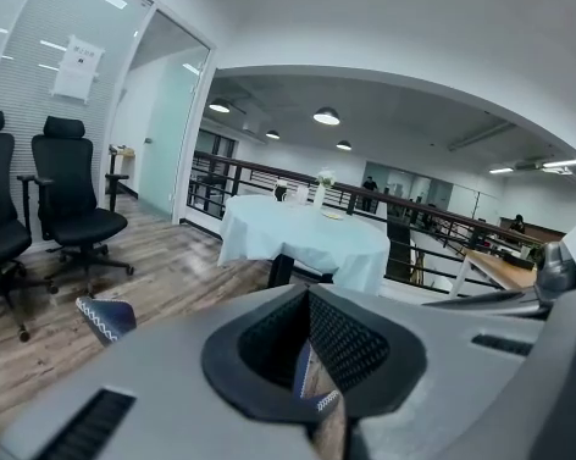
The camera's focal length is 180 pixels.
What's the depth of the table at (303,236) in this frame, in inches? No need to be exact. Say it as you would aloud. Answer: Thirty inches
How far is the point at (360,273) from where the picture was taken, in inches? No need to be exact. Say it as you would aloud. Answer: Twenty-nine inches
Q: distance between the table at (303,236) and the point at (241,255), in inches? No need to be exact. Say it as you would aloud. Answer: Twelve inches
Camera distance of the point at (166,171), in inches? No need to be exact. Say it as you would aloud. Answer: Eighty-five inches
